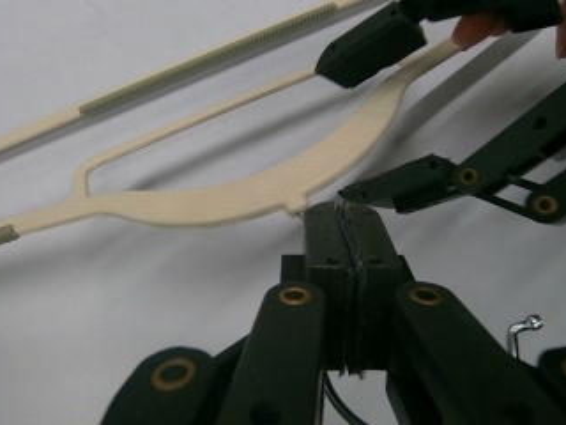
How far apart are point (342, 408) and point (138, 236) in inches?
4.54

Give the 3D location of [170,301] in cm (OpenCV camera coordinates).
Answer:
(-4.9, 3.9, 16.8)

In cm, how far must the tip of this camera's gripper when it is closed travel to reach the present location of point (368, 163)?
8.0

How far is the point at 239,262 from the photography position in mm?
171

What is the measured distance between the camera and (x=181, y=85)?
214mm

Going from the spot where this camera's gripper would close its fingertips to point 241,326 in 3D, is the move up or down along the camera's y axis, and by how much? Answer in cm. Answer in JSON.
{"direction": "down", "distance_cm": 4.0}

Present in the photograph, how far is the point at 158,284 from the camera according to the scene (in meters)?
0.17

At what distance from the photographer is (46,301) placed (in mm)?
175

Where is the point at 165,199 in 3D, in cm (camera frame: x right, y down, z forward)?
(-3.9, -0.4, 12.8)

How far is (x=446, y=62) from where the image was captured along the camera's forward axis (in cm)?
19.8

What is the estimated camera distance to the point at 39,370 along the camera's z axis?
6.44 inches

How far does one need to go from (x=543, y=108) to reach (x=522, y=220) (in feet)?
0.25

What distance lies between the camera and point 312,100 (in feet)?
0.66

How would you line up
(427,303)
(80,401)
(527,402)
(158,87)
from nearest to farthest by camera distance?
1. (527,402)
2. (427,303)
3. (80,401)
4. (158,87)

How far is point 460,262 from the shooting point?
0.526 ft

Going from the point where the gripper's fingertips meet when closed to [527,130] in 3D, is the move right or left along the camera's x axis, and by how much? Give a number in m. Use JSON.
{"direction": "right", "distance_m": 0.055}

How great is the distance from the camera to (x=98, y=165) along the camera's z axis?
19.0 cm

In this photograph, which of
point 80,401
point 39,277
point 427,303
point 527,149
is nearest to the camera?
point 427,303

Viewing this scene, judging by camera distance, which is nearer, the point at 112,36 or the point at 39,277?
the point at 39,277

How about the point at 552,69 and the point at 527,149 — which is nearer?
the point at 527,149

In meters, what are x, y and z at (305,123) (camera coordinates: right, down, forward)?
(0.011, -0.045, 0.195)

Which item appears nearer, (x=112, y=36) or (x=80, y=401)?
(x=80, y=401)

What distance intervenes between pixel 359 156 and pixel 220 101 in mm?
112

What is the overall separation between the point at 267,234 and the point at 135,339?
0.07 metres

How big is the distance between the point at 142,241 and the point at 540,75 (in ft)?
0.70

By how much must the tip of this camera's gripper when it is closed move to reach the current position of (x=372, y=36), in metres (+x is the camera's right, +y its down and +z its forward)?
(0.019, -0.074, 0.031)

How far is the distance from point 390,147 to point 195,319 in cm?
11.9
